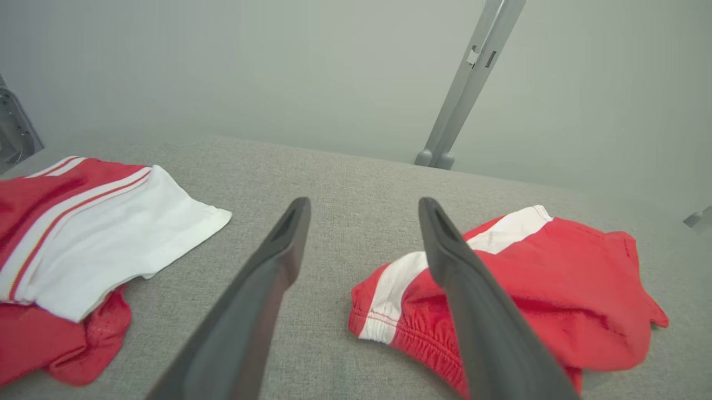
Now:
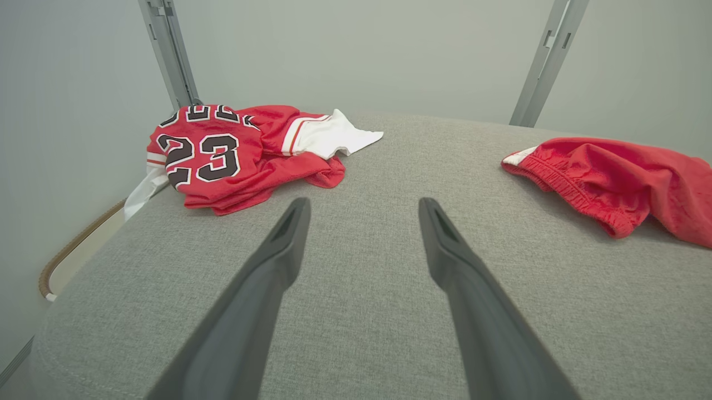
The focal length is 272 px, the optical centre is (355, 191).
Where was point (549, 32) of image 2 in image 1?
[474, 47]
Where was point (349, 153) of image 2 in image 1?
[151, 274]
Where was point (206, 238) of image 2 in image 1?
out of view
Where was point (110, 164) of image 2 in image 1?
out of view
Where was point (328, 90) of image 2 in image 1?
[204, 90]
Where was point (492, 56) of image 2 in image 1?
[410, 68]
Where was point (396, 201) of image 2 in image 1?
out of view
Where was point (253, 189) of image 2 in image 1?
out of view
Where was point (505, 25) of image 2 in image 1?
[426, 32]
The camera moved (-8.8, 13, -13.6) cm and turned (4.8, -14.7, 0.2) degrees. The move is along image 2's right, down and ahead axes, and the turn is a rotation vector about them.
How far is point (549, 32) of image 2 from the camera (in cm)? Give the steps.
Same point in image 1: (474, 47)
Lens distortion: too large to triangulate
Depth by eye ≈ 64.1 cm
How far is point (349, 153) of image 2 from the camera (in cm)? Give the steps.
Same point in image 1: (151, 274)
Lens distortion: small
Without the rotation = (151, 274) rotated by (-4.8, 14.7, -0.2) degrees = (241, 287)
Shift in y = 287 - 153 = 134 px
Pixels from centre = 287 - 191 = 96 px
Depth = (focal length · move down - pixels from centre · move ahead) / shift = (272 · 13 - 96 · (-13.6)) / 134 = (3536 - (-1305.6)) / 134 = 4841.6 / 134 = 36.1 cm
